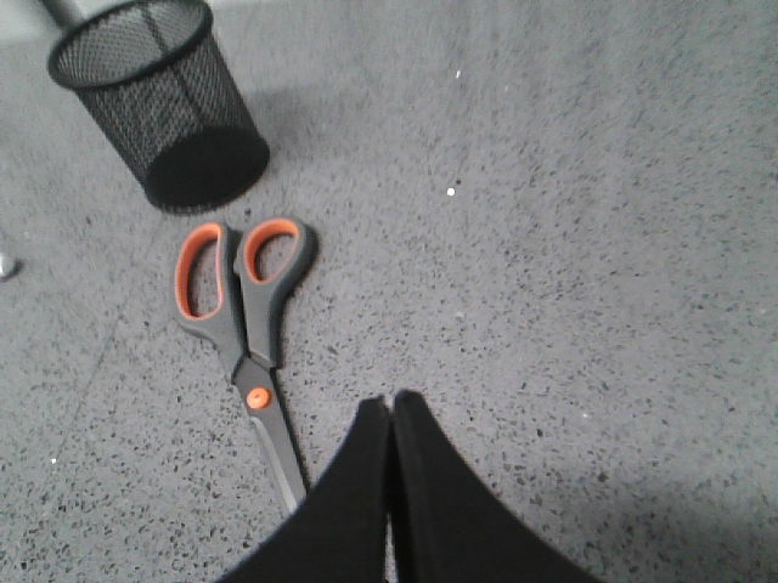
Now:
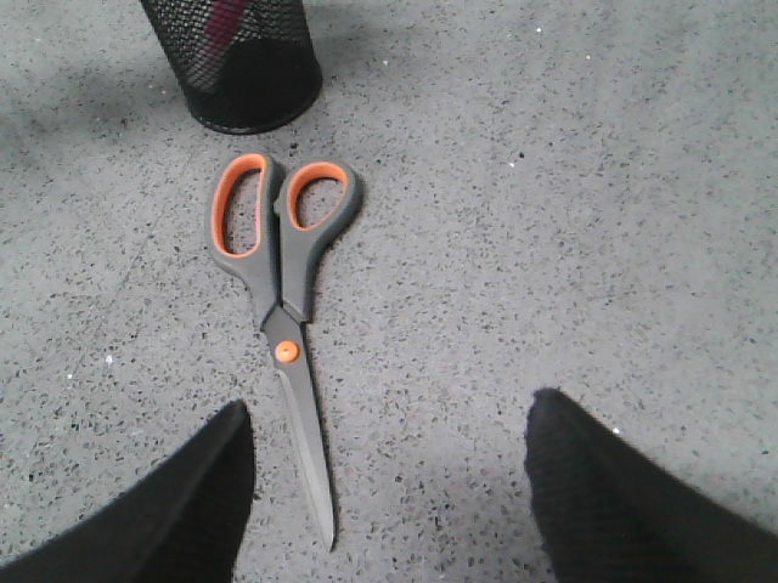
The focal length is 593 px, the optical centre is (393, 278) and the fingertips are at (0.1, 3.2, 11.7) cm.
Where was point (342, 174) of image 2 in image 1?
[293, 227]
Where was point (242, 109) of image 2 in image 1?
[196, 189]
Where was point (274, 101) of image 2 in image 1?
[224, 177]
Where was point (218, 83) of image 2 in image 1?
[170, 171]
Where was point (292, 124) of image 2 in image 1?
[245, 194]
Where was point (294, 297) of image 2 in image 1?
[260, 346]
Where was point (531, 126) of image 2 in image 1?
[463, 156]
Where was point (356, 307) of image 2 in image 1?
[322, 346]
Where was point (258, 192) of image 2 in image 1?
[216, 257]
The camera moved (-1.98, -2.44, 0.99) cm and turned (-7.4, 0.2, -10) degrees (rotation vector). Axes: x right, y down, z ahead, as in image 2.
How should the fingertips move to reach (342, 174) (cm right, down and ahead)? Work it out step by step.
Same point in image 1: (293, 227)
Lens distortion: small
With the camera's turn undone = (293, 227) rotated by (7.4, -0.2, 10) degrees = (306, 132)
Parallax in y = 132 − 174 = -42 px
Pixels from centre = 132 − 278 = -146 px
Depth = (focal length × move down − pixels from centre × move ahead) ÷ parallax = (593 × (-2.44) − (-146) × 0.99) ÷ (-42) = (-1446.92 − (-144.54)) ÷ (-42) = -1302.38 ÷ (-42) = 31.0 cm
Right of the camera = (x − centre x) × depth ÷ focal length = (342 − 393) × 31.0 ÷ 593 = -2.7 cm
Down from the camera = (y − centre y) × depth ÷ focal length = (174 − 278) × 31.0 ÷ 593 = -5.4 cm
From the fingertips = (right, down, depth) − fingertips = (-2.7, -5.4, 31.0) − (0.1, 3.2, 11.7) = (-2.8, -8.6, 19.3) cm
Between the fingers? no
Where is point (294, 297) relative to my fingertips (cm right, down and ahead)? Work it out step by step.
Same point in image 1: (260, 346)
Lens distortion: small
With the camera's turn undone = (260, 346) rotated by (7.4, -0.2, 10) degrees = (255, 245)
Parallax in y = 245 − 297 = -52 px
Pixels from centre = 245 − 278 = -33 px
Depth = (focal length × move down − pixels from centre × move ahead) ÷ parallax = (593 × (-2.44) − (-33) × 0.99) ÷ (-52) = (-1446.92 − (-32.67)) ÷ (-52) = -1414.25 ÷ (-52) = 27.2 cm
Right of the camera = (x − centre x) × depth ÷ focal length = (294 − 393) × 27.2 ÷ 593 = -4.5 cm
Down from the camera = (y − centre y) × depth ÷ focal length = (297 − 278) × 27.2 ÷ 593 = 0.9 cm
From the fingertips = (right, down, depth) − fingertips = (-4.5, 0.9, 27.2) − (0.1, 3.2, 11.7) = (-4.6, -2.3, 15.5) cm
Between the fingers? no
